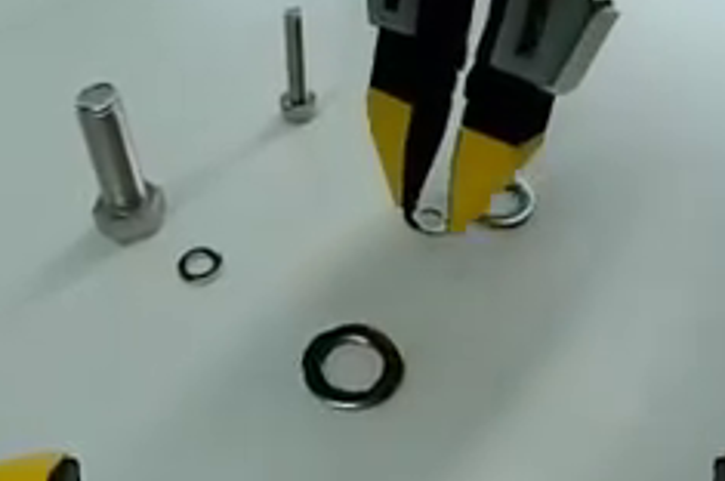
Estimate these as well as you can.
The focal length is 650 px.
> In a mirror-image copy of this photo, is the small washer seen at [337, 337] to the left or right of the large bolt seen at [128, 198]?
left
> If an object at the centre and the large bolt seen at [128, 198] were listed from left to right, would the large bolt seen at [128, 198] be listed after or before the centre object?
before
